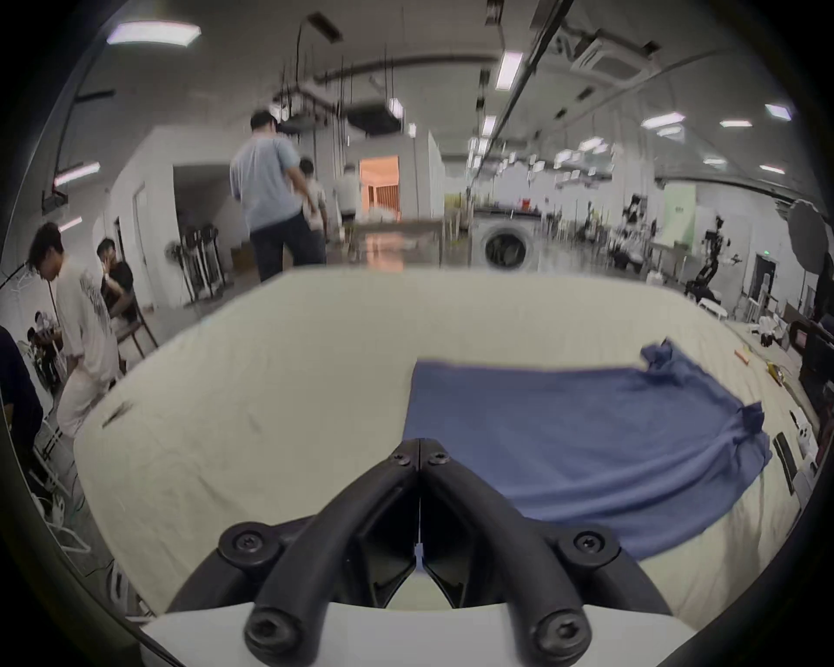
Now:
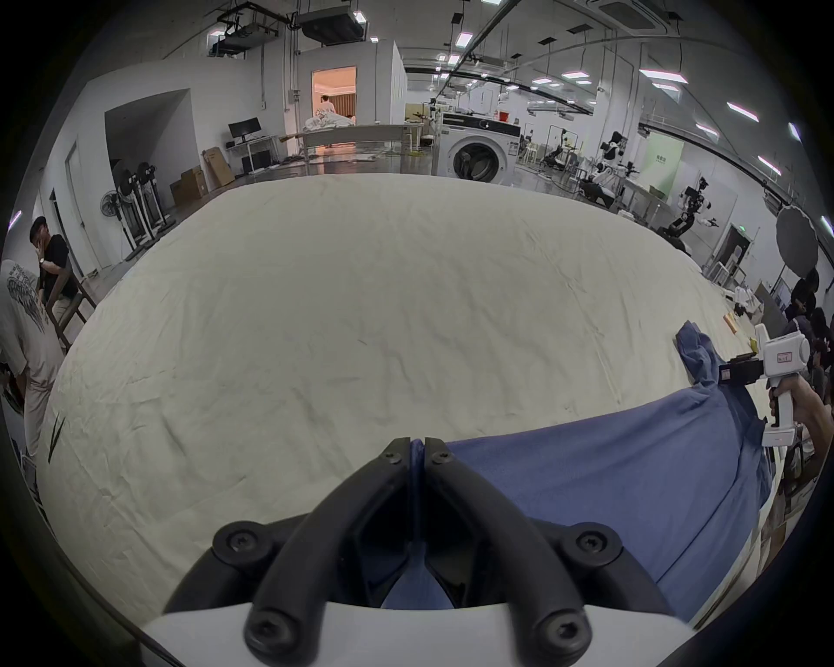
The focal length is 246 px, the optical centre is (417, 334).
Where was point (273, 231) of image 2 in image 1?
[337, 312]
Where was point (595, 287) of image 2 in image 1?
[587, 350]
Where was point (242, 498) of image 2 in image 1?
[303, 471]
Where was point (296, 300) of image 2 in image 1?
[356, 361]
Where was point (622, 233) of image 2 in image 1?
[631, 298]
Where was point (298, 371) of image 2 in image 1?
[355, 403]
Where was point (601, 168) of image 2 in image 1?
[626, 234]
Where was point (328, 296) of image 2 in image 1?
[378, 361]
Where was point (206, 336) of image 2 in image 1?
[288, 377]
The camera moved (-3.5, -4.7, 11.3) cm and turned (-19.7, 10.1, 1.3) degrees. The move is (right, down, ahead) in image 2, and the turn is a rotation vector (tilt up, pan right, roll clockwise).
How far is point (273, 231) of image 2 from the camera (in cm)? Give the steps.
Match in image 1: (337, 312)
Lens distortion: too large to triangulate
Estimated depth ≈ 37.4 cm
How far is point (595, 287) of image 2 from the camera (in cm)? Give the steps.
Match in image 1: (587, 350)
Lens distortion: too large to triangulate
Estimated depth ≈ 32.4 cm
